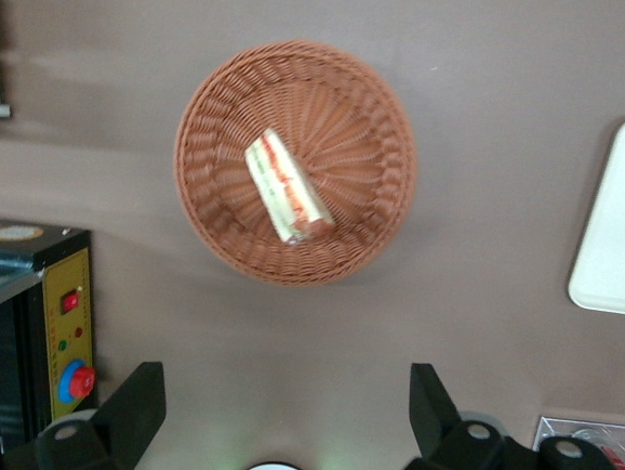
Input: How far is pixel (271,155) from me, looking through this camera?
Output: 50.0cm
Input: how far is it pixel (416,272) to pixel (31,353)
Output: 49.9cm
Input: Which one is deeper in the image, pixel (31,353) or pixel (396,395)?
Output: Pixel (396,395)
Input: Is pixel (358,158) less than 130cm out from the lens? Answer yes or no.
Output: Yes
Input: How distant is pixel (396,395) from pixel (358,158)?
Output: 36.6cm
Input: Judge whether pixel (416,272) lies more than 40cm away from the camera. Answer yes or no.
Output: Yes
Input: What's the length of the vector from pixel (372,182) to pixel (253,361)?
Output: 32.3cm
Input: From the camera, how far is pixel (253,361)?
Output: 63.8cm
